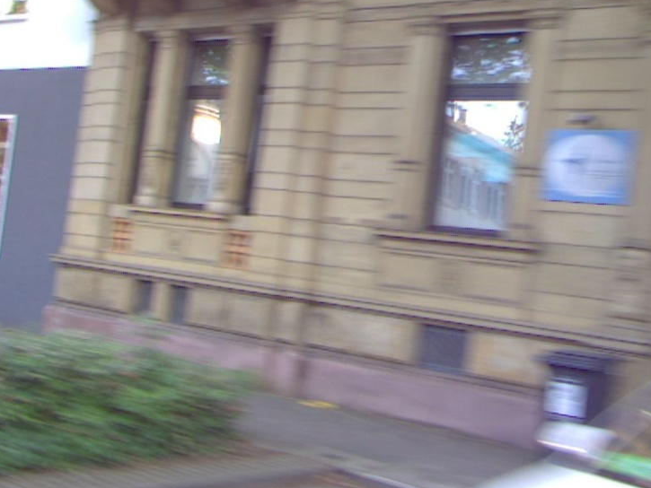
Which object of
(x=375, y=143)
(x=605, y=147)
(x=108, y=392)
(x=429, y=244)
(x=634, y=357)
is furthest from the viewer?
(x=375, y=143)

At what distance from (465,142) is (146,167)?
15.6 feet

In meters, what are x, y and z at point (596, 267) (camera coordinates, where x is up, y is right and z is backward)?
(-0.21, 2.62, -8.30)

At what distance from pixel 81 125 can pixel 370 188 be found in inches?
211

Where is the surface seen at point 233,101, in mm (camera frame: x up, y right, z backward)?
(1715, -1107, -11686)

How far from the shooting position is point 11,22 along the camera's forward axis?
1523cm

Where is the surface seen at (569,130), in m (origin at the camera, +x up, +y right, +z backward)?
(1.10, 2.44, -8.66)

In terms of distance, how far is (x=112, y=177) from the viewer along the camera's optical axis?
42.6 feet

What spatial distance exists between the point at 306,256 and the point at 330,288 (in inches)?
18.2

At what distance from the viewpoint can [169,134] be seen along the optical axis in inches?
493

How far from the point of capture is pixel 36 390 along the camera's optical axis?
6.40 metres

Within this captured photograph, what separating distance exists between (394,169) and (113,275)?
4576mm

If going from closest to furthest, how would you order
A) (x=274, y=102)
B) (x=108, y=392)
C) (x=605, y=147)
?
1. (x=108, y=392)
2. (x=605, y=147)
3. (x=274, y=102)

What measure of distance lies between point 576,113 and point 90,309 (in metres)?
7.34

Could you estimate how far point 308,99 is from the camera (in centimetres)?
1079

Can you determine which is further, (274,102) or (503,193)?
(274,102)

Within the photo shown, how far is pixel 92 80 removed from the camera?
1352 centimetres

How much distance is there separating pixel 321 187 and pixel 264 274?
1206 mm

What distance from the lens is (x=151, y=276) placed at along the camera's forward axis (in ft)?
39.2

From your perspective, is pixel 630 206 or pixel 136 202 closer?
pixel 630 206

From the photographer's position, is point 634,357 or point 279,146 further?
point 279,146

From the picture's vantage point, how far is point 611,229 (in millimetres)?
8263

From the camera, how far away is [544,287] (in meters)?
8.63
